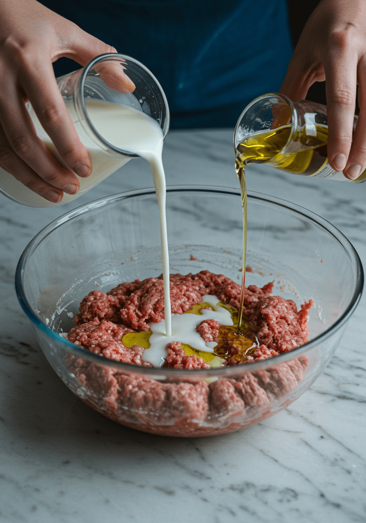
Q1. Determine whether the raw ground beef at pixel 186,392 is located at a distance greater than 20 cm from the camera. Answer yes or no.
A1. Yes

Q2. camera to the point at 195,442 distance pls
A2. 54.8 cm

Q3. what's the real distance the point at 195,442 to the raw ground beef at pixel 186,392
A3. 6.9 cm

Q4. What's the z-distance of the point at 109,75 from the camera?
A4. 55.6 cm

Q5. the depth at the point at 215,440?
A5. 54.9 cm

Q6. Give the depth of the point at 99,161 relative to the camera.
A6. 53.6 cm

